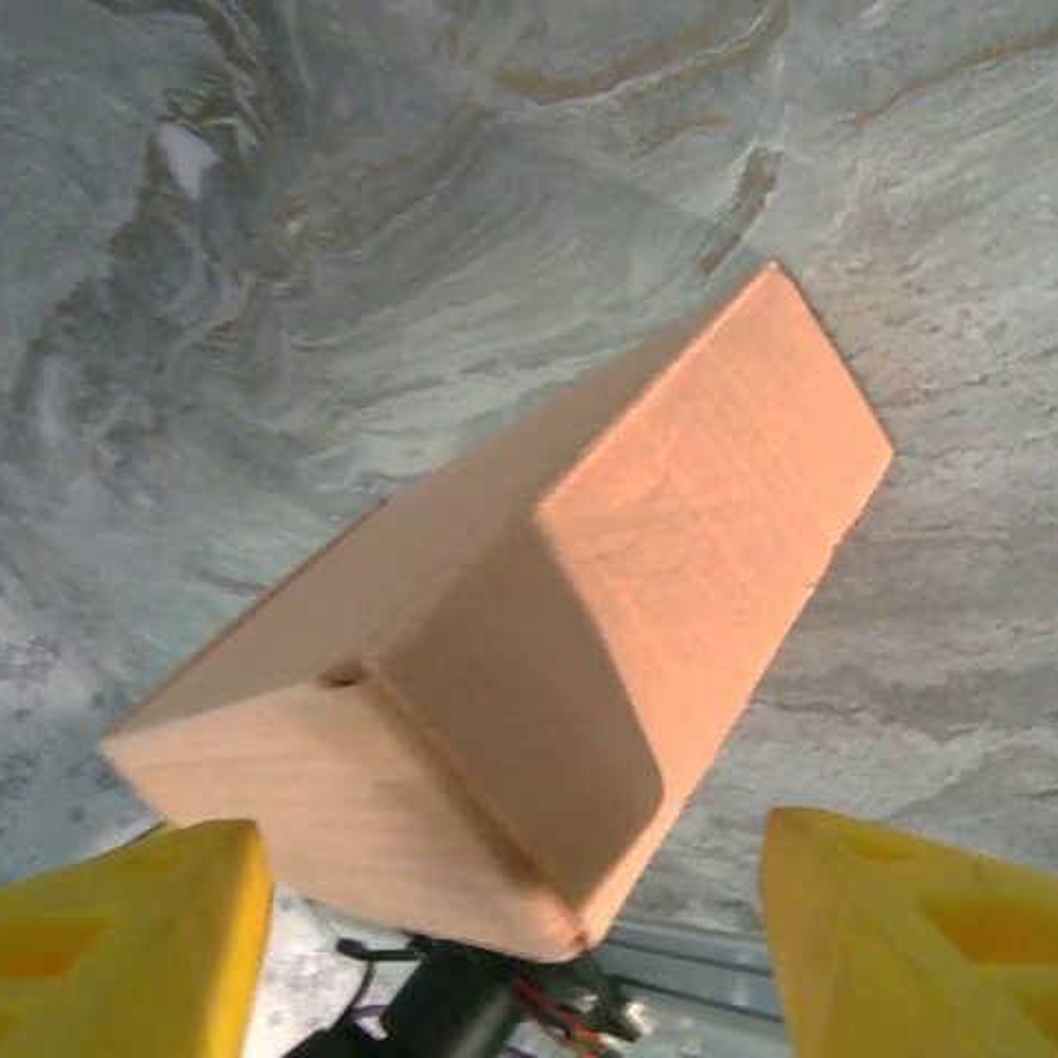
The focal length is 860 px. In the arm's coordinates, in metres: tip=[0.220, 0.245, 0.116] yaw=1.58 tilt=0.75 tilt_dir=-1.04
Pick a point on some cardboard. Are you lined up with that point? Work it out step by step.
Cardboard: at (470, 715)
Spot straight below the gripper: (626, 718)
Error right in the image ≈ -0.009 m
Error up in the image ≈ 0.016 m
Image right, in the arm's axes = (cos(yaw), sin(yaw)) = (cos(1.58), sin(1.58)) = (-0.009, 1.000)
Image up, in the arm's axes = (-sin(yaw), cos(yaw)) = (-1.000, -0.009)
Move = error right × image right + error up × image up = -0.009 × (-0.009, 1.000) + 0.016 × (-1.000, -0.009) = (-0.016, -0.009) m
Target = tip + move = (0.220, 0.245) + (-0.016, -0.009) = (0.204, 0.236) m
Length of the move = √((-0.016)² + (-0.009)²) = 0.018 m
Lined up (within 0.02 m)? 0.018 < 0.02, so yes
